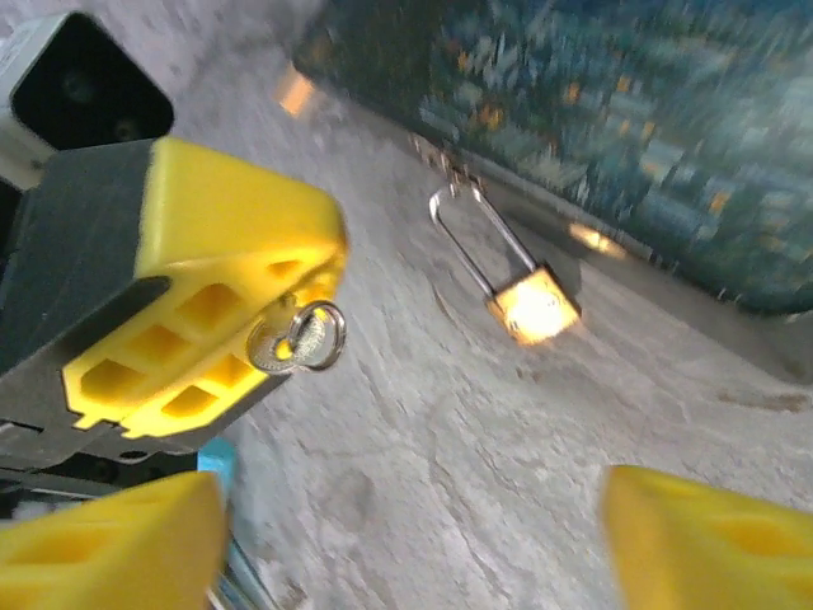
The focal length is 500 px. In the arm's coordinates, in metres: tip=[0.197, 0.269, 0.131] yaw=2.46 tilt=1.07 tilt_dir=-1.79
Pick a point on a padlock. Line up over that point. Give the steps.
Padlock: at (531, 308)
Spot straight below the gripper: (620, 514)
Error right in the picture ≈ -0.012 m
Error up in the picture ≈ 0.075 m
Picture right, in the arm's axes = (cos(yaw), sin(yaw)) = (cos(2.46), sin(2.46)) = (-0.777, 0.630)
Picture up, in the arm's axes = (-sin(yaw), cos(yaw)) = (-0.630, -0.777)
Move = error right × picture right + error up × picture up = -0.012 × (-0.777, 0.630) + 0.075 × (-0.630, -0.777) = (-0.038, -0.066) m
New position = tip + move = (0.197, 0.269) + (-0.038, -0.066) = (0.159, 0.203) m
Length of the move = √((-0.038)² + (-0.066)²) = 0.076 m
Lined up to begin with (within 0.02 m)? 0.076 ≥ 0.02, so no
